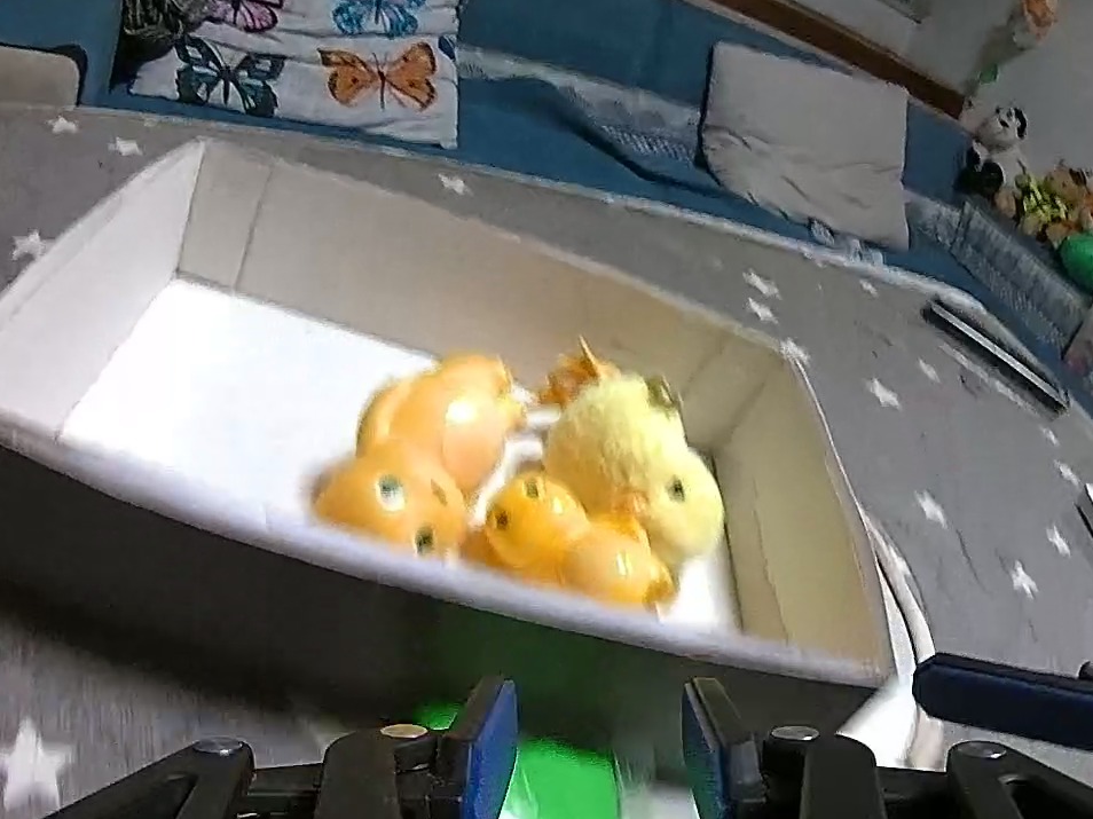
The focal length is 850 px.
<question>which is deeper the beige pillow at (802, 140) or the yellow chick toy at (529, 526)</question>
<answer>the beige pillow</answer>
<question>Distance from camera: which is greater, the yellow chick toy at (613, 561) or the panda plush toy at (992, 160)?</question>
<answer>the panda plush toy</answer>
